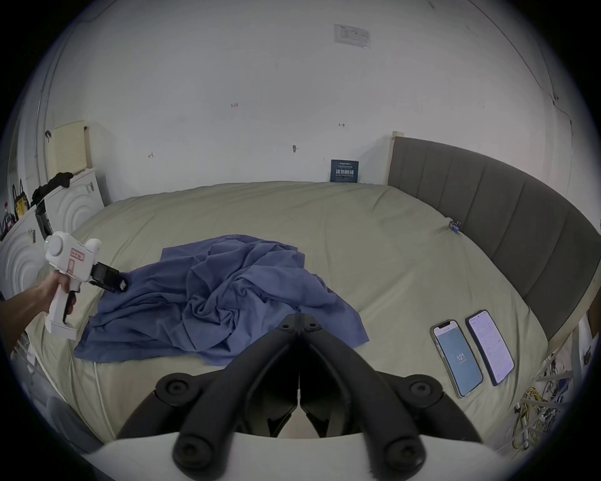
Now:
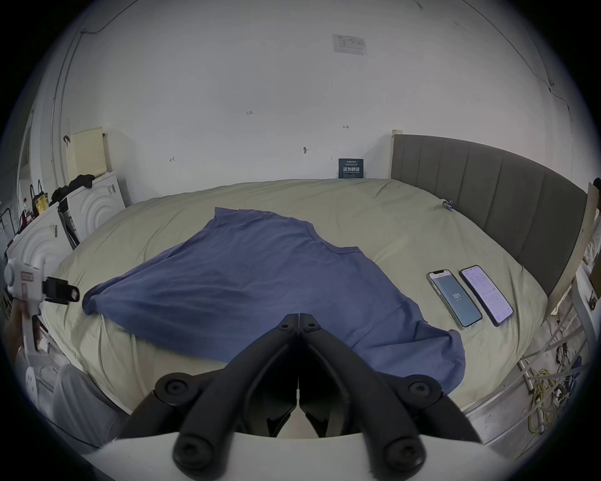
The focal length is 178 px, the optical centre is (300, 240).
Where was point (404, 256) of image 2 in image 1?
[406, 303]
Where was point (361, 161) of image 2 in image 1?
[355, 163]
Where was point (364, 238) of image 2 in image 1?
[359, 275]
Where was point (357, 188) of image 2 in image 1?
[352, 196]
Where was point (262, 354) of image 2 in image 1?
on the gripper
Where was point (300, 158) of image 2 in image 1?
[290, 158]
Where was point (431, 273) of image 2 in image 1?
[436, 328]
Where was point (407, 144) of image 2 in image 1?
[409, 149]
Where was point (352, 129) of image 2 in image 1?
[349, 128]
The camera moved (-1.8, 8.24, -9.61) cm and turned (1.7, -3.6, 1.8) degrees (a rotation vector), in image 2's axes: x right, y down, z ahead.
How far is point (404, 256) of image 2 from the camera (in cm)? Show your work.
Match in image 1: (406, 303)
Lens distortion: too large to triangulate
Depth by eye ≈ 36.0 cm
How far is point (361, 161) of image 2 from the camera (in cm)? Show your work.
Match in image 1: (355, 163)
Lens distortion: too large to triangulate
Depth by eye ≈ 109.0 cm
